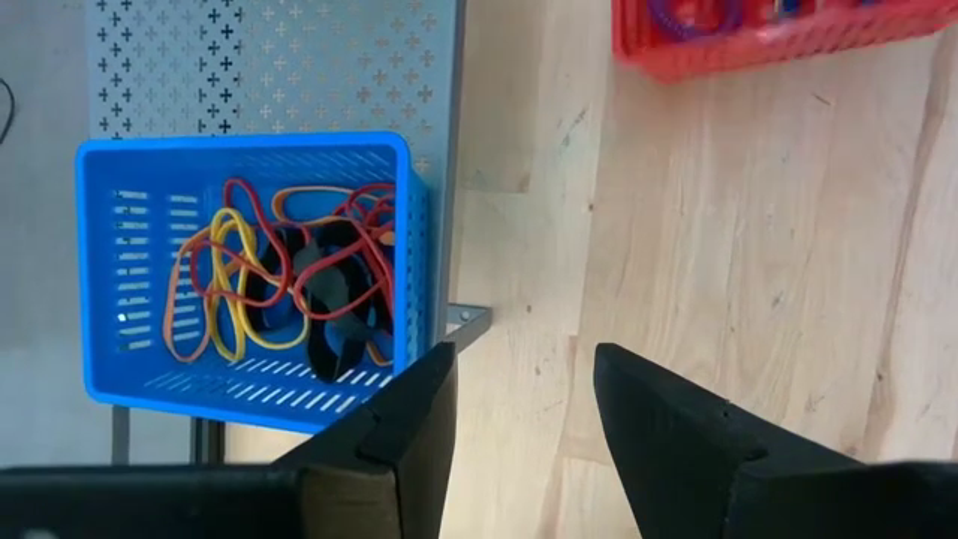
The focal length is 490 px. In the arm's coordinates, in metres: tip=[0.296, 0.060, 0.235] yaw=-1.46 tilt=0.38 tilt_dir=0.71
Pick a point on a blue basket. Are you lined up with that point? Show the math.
Blue basket: pixel (147, 180)
Where the gripper would land: (574, 289)
Gap right in the picture ≈ -0.188 m
Gap up in the picture ≈ 0.059 m
Picture right, in the arm's axes = (cos(yaw), sin(yaw)) = (cos(-1.46), sin(-1.46)) = (0.111, -0.994)
Picture up, in the arm's axes = (-sin(yaw), cos(yaw)) = (0.994, 0.111)
Move = gap right × picture right + gap up × picture up = -0.188 × (0.111, -0.994) + 0.059 × (0.994, 0.111) = (0.038, 0.193) m
New position = tip + move = (0.296, 0.060) + (0.038, 0.193) = (0.334, 0.253) m
Distance to move = √(0.038² + 0.193²) = 0.197 m
Lined up (within 0.02 m)? 0.197 ≥ 0.02, so no
